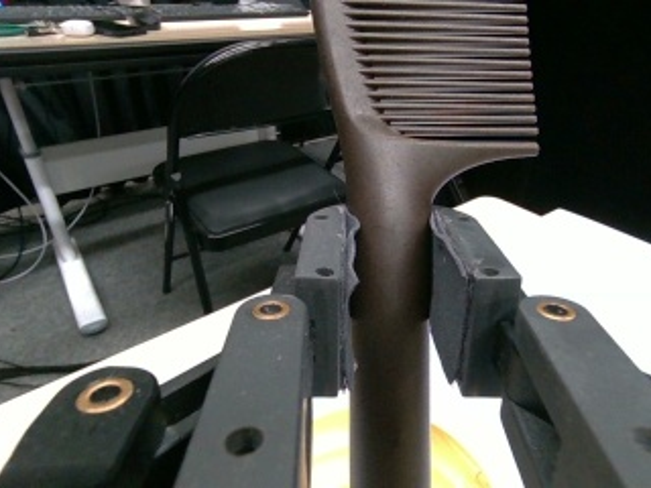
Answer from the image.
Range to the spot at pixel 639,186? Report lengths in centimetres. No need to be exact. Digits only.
92
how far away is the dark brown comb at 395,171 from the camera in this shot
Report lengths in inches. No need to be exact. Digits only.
4
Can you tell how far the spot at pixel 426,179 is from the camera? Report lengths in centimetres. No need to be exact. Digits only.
10
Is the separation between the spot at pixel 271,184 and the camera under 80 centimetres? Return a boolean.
False
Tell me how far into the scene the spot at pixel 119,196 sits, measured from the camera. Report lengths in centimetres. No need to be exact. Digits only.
185
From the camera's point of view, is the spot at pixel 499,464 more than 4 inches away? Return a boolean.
True
